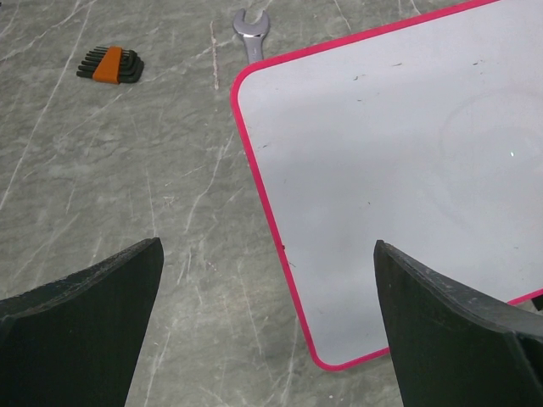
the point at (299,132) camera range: 0.282m
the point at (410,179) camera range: 0.303m
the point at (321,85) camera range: 0.276m
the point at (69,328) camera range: 0.085m
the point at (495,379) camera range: 0.062m
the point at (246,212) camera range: 0.412m
